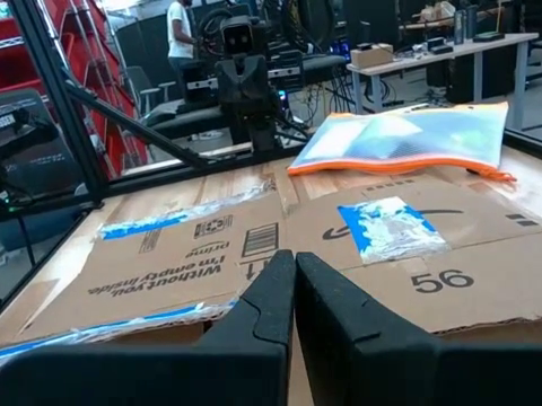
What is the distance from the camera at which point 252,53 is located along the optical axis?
548 mm

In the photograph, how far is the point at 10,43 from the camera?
2.497 m

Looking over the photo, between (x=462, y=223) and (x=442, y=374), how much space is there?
13.13 inches

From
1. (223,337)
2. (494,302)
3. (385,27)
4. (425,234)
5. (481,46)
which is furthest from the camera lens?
(385,27)

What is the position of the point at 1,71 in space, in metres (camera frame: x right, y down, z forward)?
(-1.979, -0.966, 2.597)

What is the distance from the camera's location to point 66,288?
42.3 cm

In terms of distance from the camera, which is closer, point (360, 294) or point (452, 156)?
point (360, 294)

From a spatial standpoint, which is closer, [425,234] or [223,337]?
[223,337]

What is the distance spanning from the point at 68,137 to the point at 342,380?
76.7cm

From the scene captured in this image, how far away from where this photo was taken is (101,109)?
69.4 centimetres

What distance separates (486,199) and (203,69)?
434 mm

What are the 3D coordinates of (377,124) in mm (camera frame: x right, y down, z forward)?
(192, -142, 665)

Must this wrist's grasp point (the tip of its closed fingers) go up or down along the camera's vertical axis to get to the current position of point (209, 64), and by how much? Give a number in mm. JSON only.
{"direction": "up", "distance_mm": 234}

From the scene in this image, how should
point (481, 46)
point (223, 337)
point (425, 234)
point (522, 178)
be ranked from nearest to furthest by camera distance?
point (223, 337) < point (425, 234) < point (522, 178) < point (481, 46)

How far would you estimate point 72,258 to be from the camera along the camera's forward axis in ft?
1.687

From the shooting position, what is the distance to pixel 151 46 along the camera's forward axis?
4.234 metres

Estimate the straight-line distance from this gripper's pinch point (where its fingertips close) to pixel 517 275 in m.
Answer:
0.212

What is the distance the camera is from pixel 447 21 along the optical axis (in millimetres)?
3605

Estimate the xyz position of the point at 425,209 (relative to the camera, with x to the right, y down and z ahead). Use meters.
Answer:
(0.155, 0.006, 0.374)

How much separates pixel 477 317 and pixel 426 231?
4.77 inches

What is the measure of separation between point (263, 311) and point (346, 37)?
13.632 ft

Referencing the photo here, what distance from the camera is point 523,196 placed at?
427 millimetres

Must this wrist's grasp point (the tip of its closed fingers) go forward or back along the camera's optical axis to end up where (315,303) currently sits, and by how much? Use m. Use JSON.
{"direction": "back", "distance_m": 0.030}

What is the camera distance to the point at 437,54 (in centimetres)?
283.9

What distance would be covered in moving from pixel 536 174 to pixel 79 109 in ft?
2.490

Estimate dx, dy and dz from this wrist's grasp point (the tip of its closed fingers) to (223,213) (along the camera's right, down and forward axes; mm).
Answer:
(-76, -3, 412)
